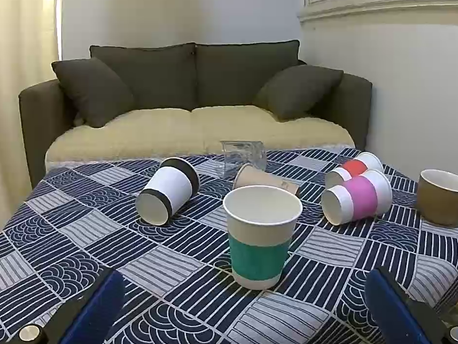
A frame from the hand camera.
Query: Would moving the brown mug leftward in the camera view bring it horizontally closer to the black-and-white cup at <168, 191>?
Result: yes
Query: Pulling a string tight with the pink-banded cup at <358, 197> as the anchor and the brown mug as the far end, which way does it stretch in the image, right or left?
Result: right
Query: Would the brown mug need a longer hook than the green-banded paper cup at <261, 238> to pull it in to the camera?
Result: yes
